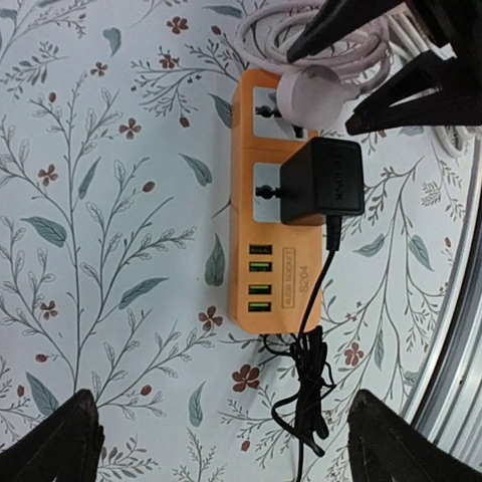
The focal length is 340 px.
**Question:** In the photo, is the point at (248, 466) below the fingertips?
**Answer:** Yes.

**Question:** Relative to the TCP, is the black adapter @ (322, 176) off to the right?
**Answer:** Yes.

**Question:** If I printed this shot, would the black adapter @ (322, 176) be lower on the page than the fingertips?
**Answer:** No.

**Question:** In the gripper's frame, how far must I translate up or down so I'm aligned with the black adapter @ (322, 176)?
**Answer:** Up: 50 millimeters.

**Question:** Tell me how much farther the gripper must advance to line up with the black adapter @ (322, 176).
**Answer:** 78 millimeters.

